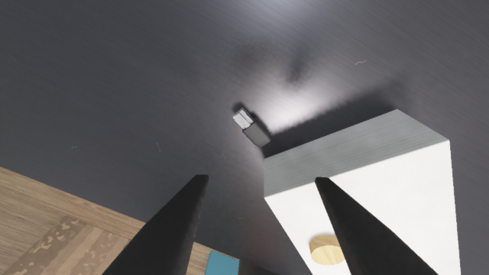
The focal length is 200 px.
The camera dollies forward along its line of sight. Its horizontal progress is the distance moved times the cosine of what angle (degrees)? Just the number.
61
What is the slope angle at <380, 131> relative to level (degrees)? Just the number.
90
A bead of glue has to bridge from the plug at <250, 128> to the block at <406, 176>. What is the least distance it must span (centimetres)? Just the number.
1.9
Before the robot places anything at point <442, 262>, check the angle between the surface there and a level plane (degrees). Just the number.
0
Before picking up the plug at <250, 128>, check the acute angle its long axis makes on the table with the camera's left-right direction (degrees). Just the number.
48
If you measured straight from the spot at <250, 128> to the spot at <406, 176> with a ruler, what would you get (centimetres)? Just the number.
11.6
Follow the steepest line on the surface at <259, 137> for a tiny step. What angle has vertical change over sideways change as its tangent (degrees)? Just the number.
1
